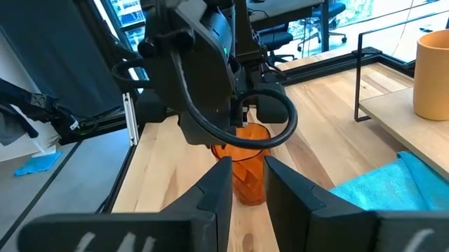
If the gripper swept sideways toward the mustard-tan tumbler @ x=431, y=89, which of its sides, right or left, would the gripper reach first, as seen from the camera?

left

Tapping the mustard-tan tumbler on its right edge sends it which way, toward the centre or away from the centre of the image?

toward the centre

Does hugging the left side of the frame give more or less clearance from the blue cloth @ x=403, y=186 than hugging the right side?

more

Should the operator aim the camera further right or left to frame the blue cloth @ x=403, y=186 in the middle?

right

